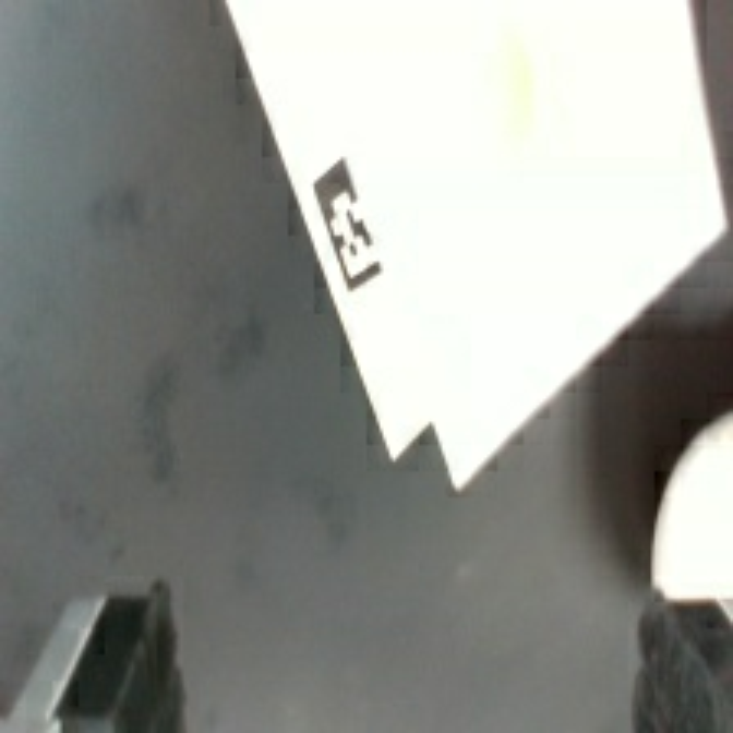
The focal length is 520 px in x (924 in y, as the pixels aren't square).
Prompt: Give an estimate of the distance between the spot at pixel [273, 233] and the spot at pixel [302, 204]. Use centimetres. No need to be exact.
Response: About 1 cm.

Prompt: How far is the spot at pixel [302, 204] from me, looking through this camera, in centimetres? No need to be exact.
Response: Somewhere near 14 cm.

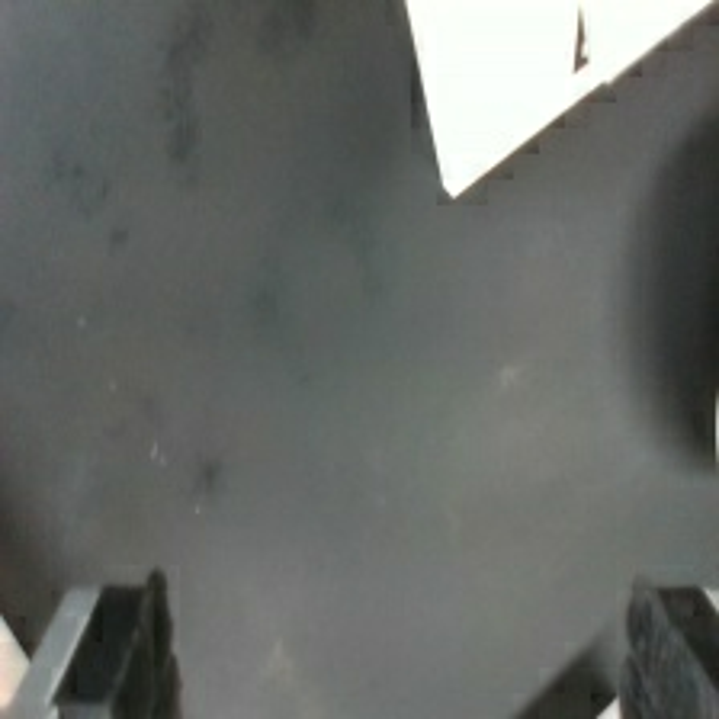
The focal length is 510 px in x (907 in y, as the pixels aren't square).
Prompt: Give an estimate of the distance between the spot at pixel [621, 158] and the spot at pixel [20, 354]. Use centimetres. No need to be exact.
Response: About 17 cm.

Prompt: How far is the spot at pixel [348, 129] from me, looking through this camera, in centimetres? No need to be exact.
Response: Somewhere near 14 cm.

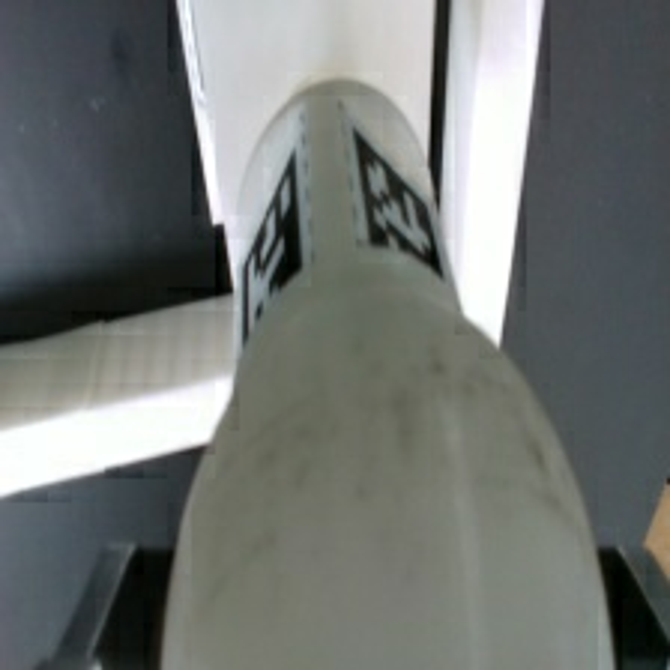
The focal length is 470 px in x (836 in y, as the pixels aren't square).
Prompt: Give an estimate of the distance between the spot at pixel [94, 527] and the spot at pixel [73, 100]. Use centimetres. No need to be exact.
Response: About 14 cm.

Prompt: How far is the spot at pixel [578, 414] from me, looking through this camera, in centimetres? No need to be exact.
Response: Somewhere near 27 cm.

